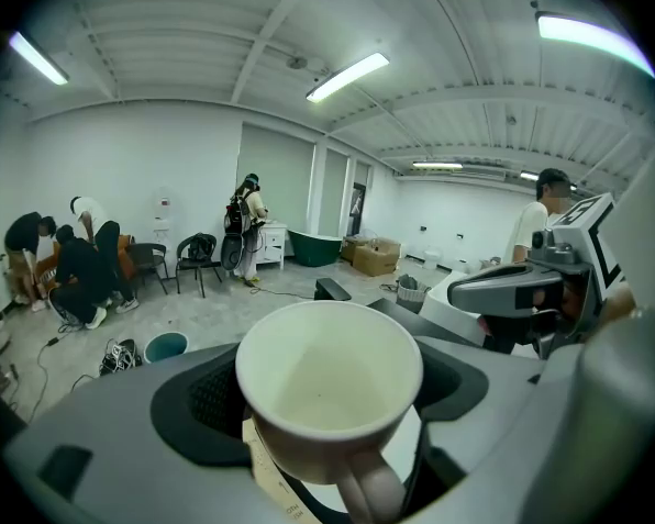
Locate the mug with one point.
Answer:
[330,385]

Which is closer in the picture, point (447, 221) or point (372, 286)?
point (372, 286)

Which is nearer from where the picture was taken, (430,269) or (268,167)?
(268,167)

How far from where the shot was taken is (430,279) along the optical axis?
319.1cm

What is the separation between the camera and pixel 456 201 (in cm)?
349.7

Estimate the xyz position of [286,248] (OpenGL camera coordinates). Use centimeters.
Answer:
(-76.1, 24.6, -299.8)

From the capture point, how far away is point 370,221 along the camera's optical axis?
170.93 inches

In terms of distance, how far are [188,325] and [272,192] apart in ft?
7.737

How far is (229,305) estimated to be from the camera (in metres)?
1.557

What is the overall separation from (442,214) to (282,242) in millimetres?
4088

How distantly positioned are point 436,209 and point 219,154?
4.959 meters

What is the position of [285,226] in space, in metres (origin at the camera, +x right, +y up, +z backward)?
(-0.663, 0.555, -2.523)

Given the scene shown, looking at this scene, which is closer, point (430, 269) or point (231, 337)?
point (231, 337)

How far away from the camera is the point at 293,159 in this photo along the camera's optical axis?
2.716 m

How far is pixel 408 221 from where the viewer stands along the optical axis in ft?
15.163

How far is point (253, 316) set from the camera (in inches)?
58.92

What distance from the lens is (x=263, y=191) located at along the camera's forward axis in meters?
2.563

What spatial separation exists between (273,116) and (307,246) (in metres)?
2.289
